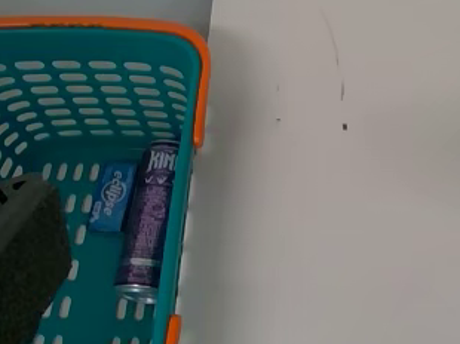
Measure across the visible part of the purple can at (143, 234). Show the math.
True size ≈ 15.3 cm
Opposite edges: (134, 297), (158, 143)
Apparent size = sqrt((158 - 134)^2 + (297 - 143)^2) = 156 px
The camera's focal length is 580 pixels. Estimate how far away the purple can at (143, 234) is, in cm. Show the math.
Distance = focal length * true size / apparent size = 580 * 15.3 / 156 = 56.9 cm
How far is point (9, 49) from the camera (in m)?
0.516
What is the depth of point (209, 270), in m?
0.445
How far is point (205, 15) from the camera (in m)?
0.708
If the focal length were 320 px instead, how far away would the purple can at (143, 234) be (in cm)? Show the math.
Distance = focal length * true size / apparent size = 320 * 15.3 / 156 = 31.4 cm
